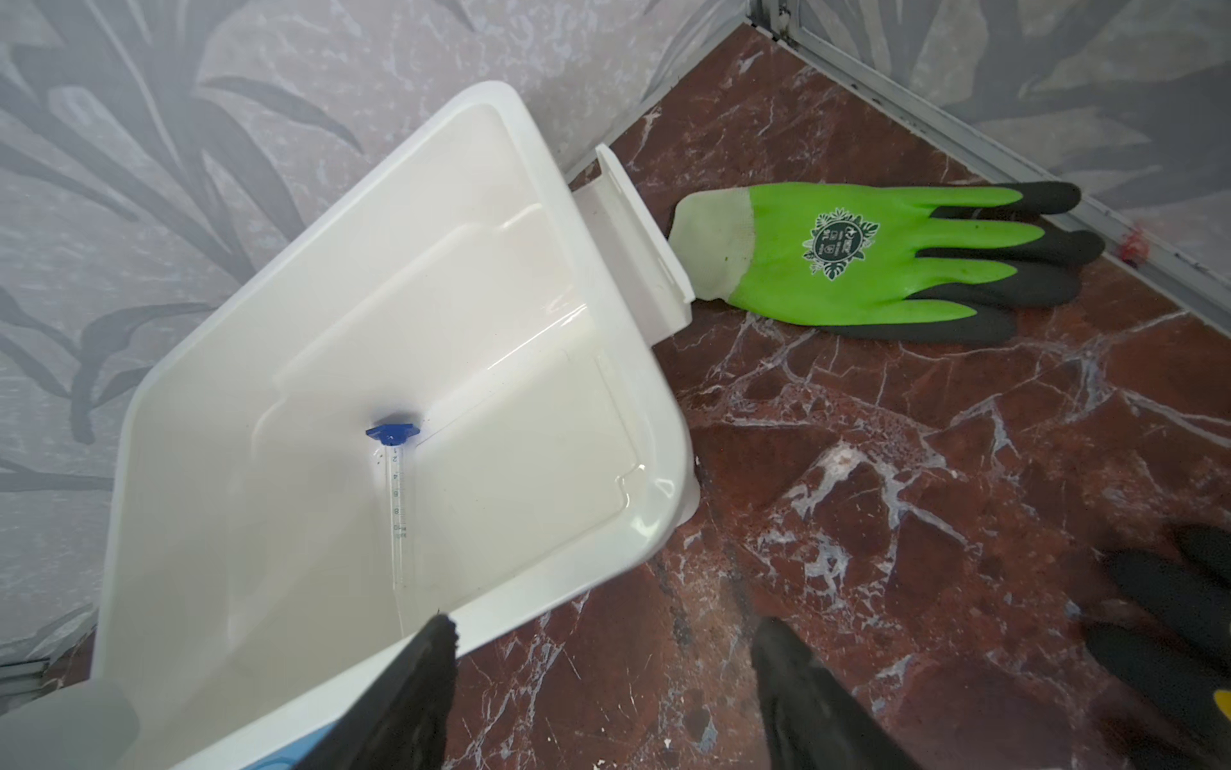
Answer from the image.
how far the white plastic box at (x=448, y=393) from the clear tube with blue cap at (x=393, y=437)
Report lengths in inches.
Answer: It comes to 2.3 inches.
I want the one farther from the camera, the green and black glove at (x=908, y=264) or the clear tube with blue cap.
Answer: Probably the clear tube with blue cap.
